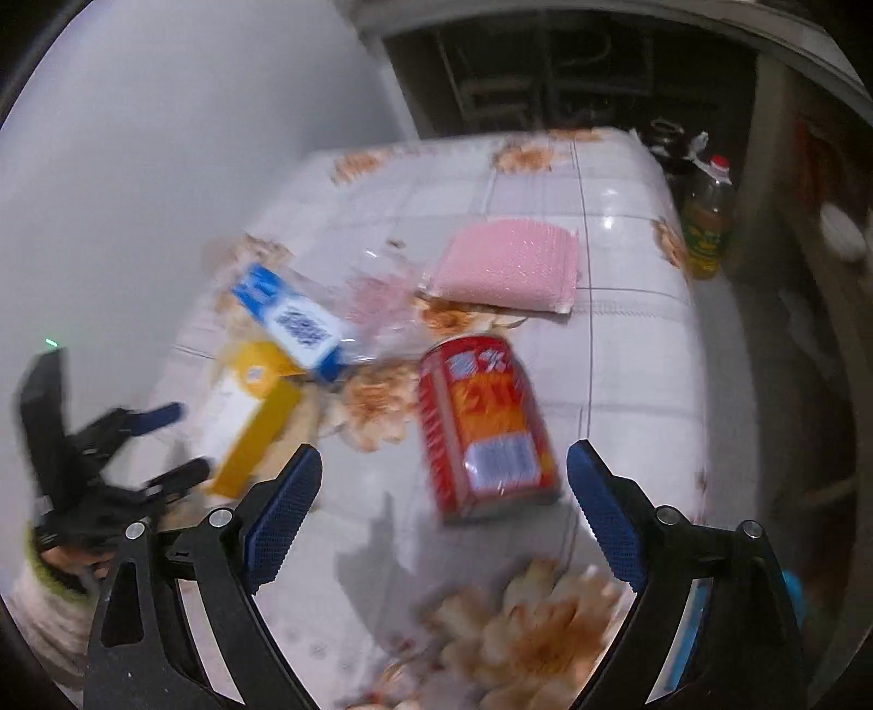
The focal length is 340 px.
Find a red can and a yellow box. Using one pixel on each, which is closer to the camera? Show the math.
Red can: pixel (486, 439), depth ≈ 13.6 cm
Yellow box: pixel (246, 410), depth ≈ 21.1 cm
Compare the depths: 13.6 < 21.1
Closer to the camera: red can
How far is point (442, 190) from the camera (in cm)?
35.8
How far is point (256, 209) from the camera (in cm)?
48.1
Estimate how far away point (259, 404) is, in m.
0.211
